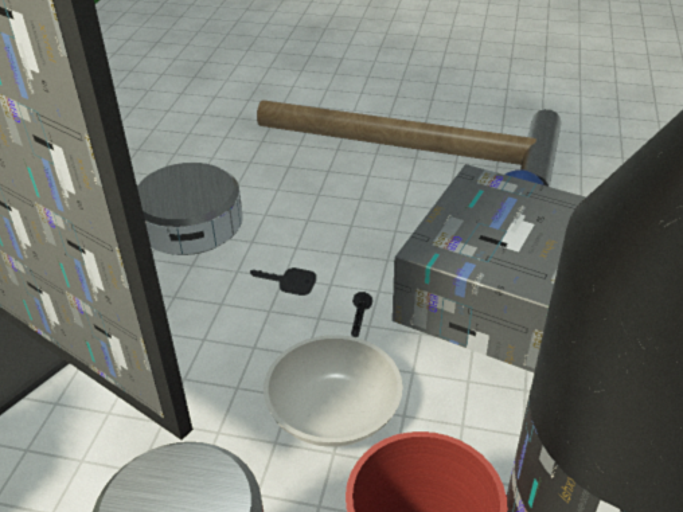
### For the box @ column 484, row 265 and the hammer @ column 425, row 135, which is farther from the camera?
My answer is the hammer.

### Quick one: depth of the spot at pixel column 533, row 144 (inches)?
I'd say 26.3in.

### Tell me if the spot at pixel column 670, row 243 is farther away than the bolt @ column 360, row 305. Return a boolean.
False

